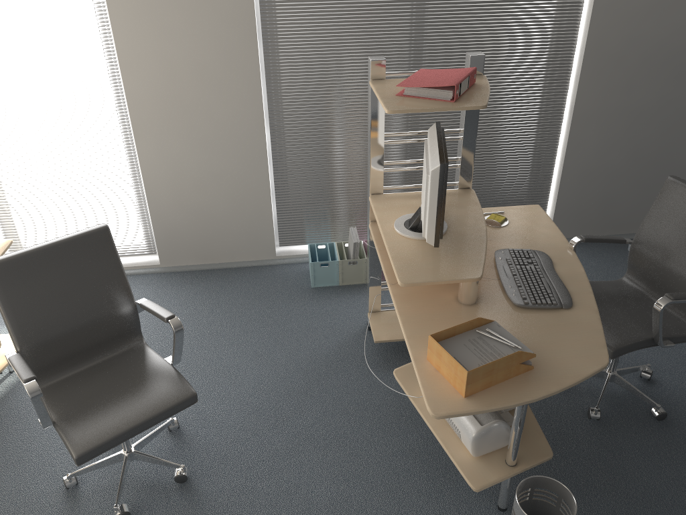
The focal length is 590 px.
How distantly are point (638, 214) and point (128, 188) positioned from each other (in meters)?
3.59

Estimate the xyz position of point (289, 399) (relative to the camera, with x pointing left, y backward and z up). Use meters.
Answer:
(0.27, -3.05, -0.73)

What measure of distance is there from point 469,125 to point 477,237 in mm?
628

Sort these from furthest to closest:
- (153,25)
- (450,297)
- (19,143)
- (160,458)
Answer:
(19,143) → (153,25) → (160,458) → (450,297)

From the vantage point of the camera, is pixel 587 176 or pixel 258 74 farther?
pixel 587 176

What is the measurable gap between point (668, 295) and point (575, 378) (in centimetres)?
66

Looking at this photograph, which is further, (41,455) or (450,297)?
(41,455)

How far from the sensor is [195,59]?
3.45 metres

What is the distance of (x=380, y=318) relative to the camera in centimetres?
340

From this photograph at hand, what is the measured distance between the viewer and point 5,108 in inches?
139

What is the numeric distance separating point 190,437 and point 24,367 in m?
0.94

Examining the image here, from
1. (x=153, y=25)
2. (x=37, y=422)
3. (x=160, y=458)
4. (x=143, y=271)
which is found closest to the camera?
(x=160, y=458)

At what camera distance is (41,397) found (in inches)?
81.4

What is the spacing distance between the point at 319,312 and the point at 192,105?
4.82 ft

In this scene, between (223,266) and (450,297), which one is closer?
(450,297)

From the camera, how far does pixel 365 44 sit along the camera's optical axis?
3.58 meters

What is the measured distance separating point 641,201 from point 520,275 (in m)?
2.21

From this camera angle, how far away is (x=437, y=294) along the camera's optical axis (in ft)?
8.39

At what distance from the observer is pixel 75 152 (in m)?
3.71

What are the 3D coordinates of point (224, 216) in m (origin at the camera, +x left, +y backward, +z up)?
(0.79, -3.98, 0.27)

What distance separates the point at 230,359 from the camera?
3325 mm

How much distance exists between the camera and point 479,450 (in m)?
2.34

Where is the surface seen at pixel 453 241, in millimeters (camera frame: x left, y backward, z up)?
(-489, -2634, 73)
